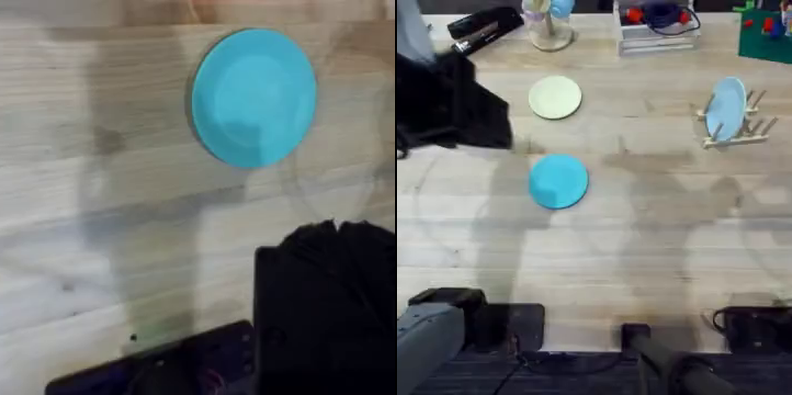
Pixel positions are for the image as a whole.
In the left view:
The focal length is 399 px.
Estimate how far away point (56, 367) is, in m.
0.358
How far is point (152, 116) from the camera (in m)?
0.319
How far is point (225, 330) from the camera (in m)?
0.415
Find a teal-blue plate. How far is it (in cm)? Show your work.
Pixel: (251, 97)
Edges: (203, 146), (301, 49)
Span in the image = √((301 - 203)² + (146 - 49)²) = 138 px
True span ≈ 11.8 cm
Distance = focal length × true span / span in the image = 399 × 11.8 / 138 = 34.1 cm
